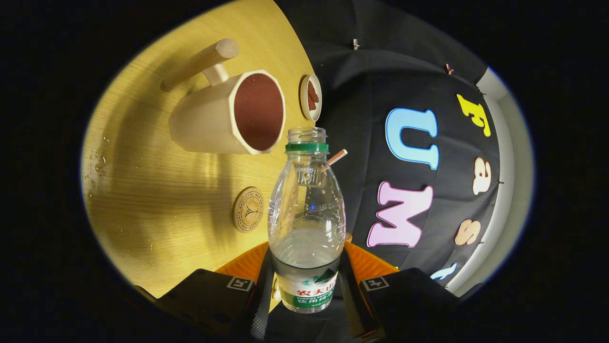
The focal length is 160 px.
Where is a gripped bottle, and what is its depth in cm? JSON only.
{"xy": [307, 209], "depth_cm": 9.6}
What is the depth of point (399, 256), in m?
0.596
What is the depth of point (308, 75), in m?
0.502
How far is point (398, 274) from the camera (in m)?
0.066
